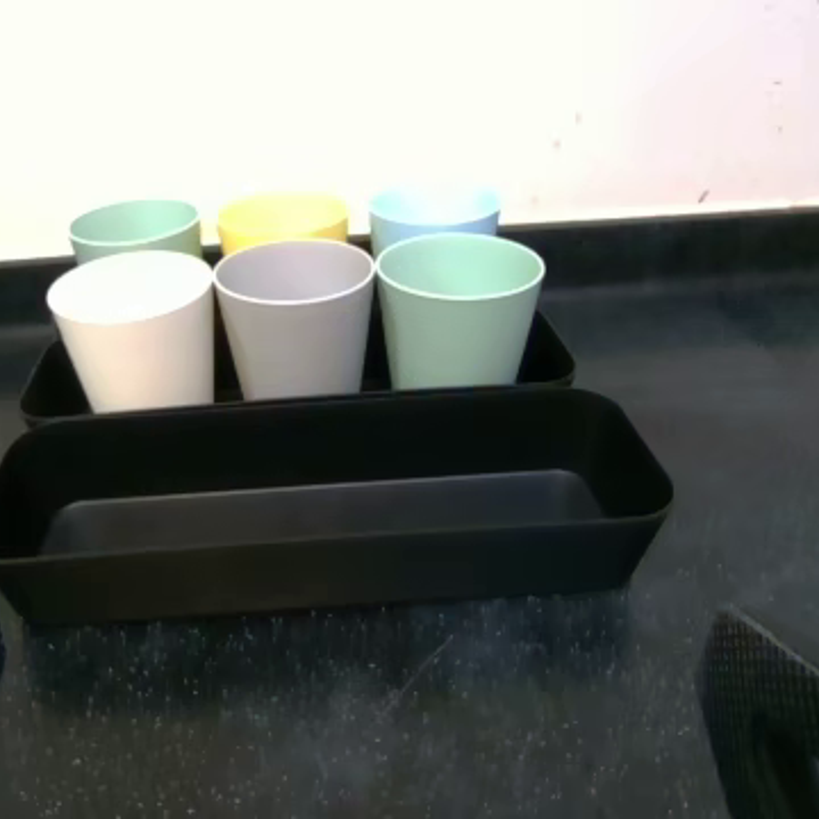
[request] What gripper opening do I need for the green cup near (456, 276) (inches)?
[reply] 2.5
[request] how far the yellow cup near (278, 214) from the green cup near (456, 276)
In inches, please.
[reply] 4.7
[request] What's the distance to the green cup near (456, 276) from the camera position (inches)?
[reply] 14.0
